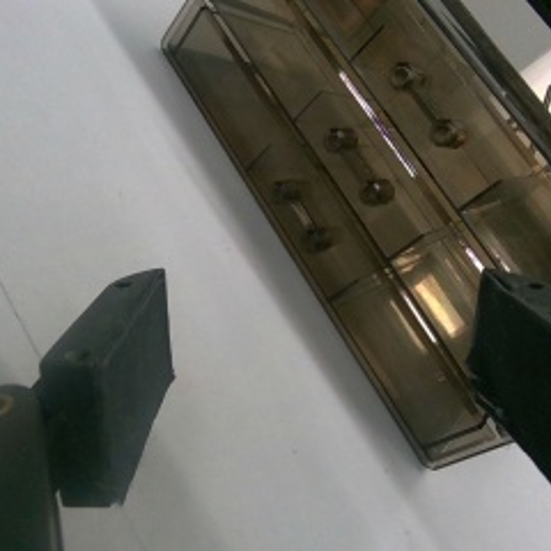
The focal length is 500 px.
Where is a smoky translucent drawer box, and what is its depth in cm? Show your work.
Pixel: (412, 191)
Edge pixels: (306, 275), (529, 133)
Span in the image = sqrt((529 - 306)**2 + (275 - 133)**2) = 264 px
Real span ~ 10.1 cm
Distance = focal length * real span / span in the image = 500 * 10.1 / 264 = 19.1 cm
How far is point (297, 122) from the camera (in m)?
0.210
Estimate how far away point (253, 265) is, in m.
0.205
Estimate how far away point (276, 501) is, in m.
0.154
